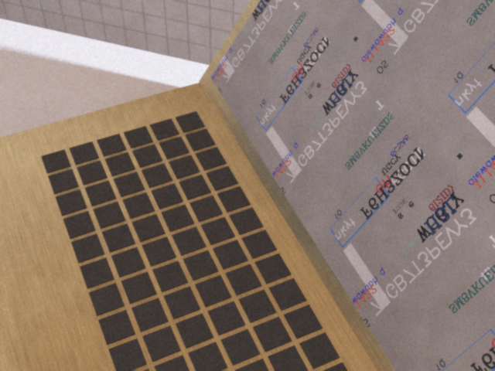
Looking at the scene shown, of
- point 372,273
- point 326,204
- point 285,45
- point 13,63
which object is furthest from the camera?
point 13,63

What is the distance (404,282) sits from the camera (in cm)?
34.6

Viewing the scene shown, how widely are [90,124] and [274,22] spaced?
14.5 cm

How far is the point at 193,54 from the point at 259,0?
44.1 cm

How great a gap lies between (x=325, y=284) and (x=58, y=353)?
0.152 meters

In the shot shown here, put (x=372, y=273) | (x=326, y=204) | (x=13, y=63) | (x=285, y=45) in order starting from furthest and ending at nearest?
(x=13, y=63) > (x=285, y=45) > (x=326, y=204) > (x=372, y=273)

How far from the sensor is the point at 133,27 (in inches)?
34.85

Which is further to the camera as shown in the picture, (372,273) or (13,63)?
(13,63)

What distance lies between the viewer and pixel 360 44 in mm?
386

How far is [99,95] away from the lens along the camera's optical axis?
501mm

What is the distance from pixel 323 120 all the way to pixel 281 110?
0.125ft

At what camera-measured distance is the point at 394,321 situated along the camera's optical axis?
0.347 m

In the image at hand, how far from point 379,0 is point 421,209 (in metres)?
0.124

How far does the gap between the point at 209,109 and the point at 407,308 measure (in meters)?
0.210

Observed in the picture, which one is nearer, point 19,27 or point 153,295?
point 153,295

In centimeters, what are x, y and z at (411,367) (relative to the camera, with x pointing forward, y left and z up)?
(33.6, -8.3, -9.2)

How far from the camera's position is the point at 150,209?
1.365 feet

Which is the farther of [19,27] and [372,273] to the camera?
[19,27]

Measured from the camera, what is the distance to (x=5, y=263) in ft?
1.276

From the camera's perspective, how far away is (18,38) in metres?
0.543

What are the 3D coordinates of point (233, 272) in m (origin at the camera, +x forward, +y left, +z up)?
(0.388, 0.008, -0.051)

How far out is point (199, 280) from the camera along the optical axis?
385mm

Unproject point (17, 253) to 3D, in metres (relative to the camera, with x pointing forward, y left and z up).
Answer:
(0.394, 0.136, -0.040)
